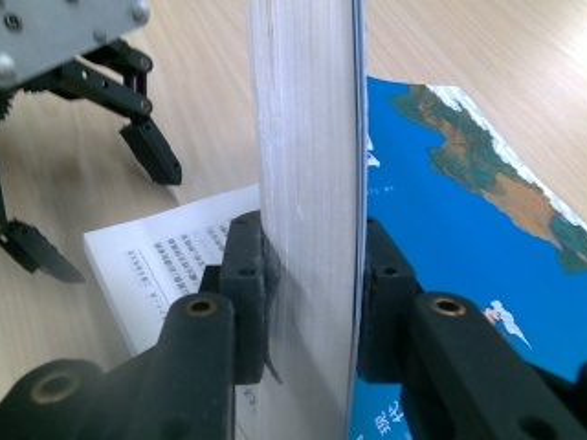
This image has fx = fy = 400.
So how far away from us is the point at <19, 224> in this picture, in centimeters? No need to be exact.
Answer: about 16 centimeters
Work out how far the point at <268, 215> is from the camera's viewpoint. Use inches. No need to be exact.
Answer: about 4 inches
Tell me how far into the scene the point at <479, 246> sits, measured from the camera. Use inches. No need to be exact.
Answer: about 10 inches
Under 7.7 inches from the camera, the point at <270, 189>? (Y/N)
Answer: Y
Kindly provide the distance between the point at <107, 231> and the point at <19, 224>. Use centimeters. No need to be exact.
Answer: about 5 centimeters
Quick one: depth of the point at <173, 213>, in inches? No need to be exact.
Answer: about 9 inches
